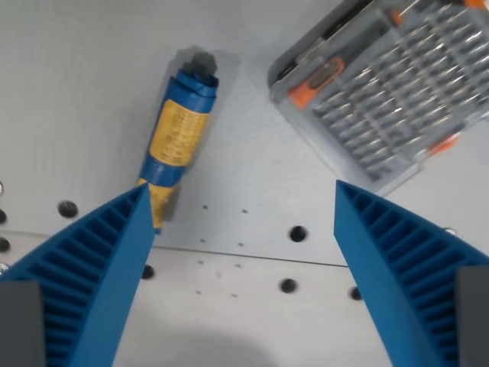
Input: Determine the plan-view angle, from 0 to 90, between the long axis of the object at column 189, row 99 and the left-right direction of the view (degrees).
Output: 68
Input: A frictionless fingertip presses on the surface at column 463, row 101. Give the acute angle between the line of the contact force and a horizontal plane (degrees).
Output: 85
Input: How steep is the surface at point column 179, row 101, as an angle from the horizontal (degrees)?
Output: 26
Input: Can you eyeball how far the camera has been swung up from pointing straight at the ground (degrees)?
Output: 27
